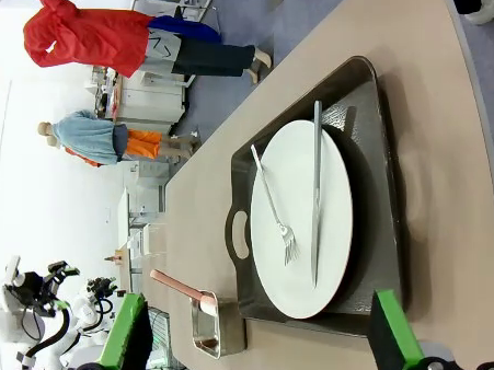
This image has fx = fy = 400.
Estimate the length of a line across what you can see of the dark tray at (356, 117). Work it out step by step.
Physical span ≈ 29.0 cm
Edge pixels: (298, 100), (324, 331)
Apparent span = √((324 − 298)² + (331 − 100)²) = 232 px
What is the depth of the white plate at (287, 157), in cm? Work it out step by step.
Physical span ≈ 25.5 cm
Edge pixels: (301, 120), (301, 318)
Apparent span = 318 − 120 = 198 px
Distance = focal length × physical span ÷ apparent span = 400 × 25.5 ÷ 198 = 51.5 cm
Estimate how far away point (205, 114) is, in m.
3.574
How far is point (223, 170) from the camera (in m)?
0.837
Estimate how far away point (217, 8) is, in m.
3.610
